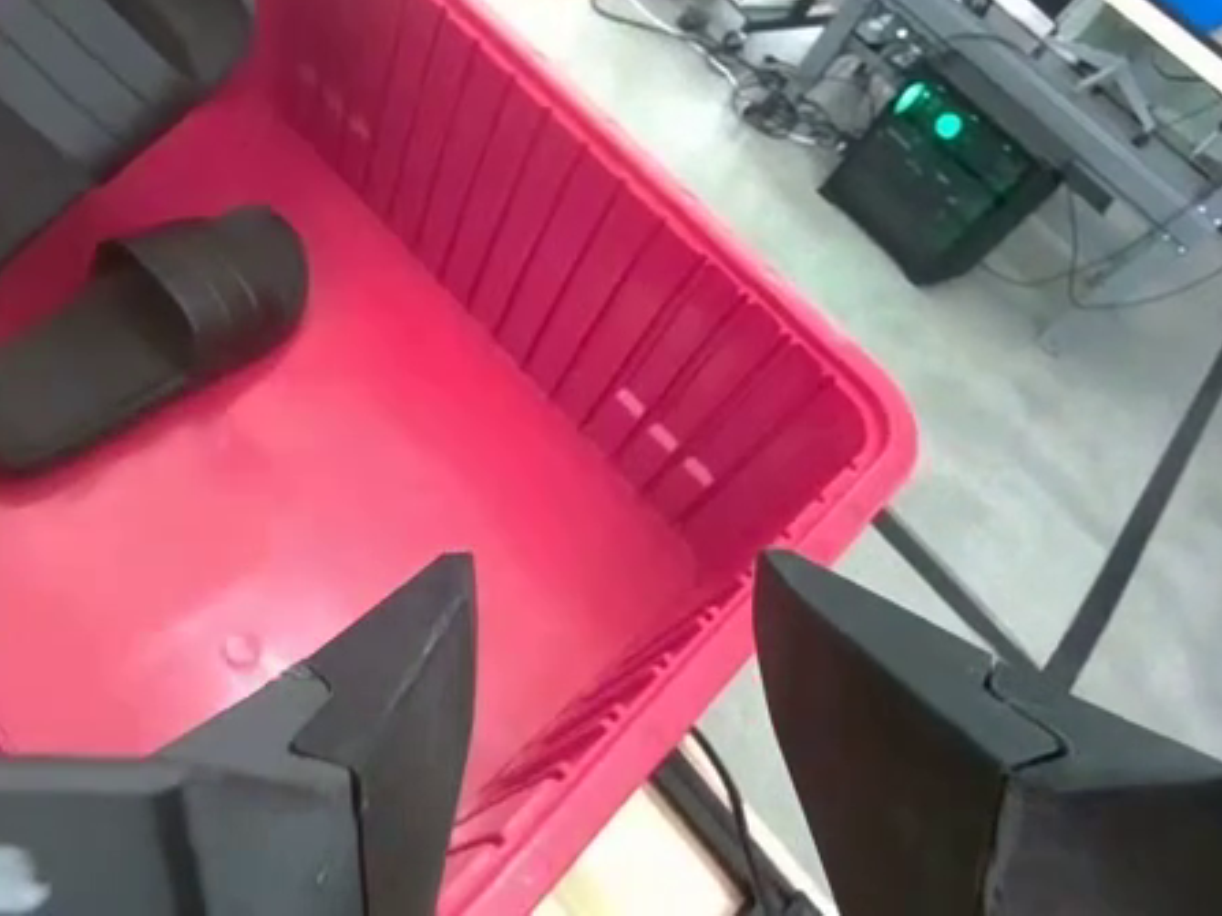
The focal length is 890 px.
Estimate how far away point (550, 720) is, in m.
0.525
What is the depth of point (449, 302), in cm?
66.5
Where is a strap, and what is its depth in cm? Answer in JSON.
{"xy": [50, 45], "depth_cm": 43.6}
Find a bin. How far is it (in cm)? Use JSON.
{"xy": [553, 397], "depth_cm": 64.7}
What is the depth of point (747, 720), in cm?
172.9
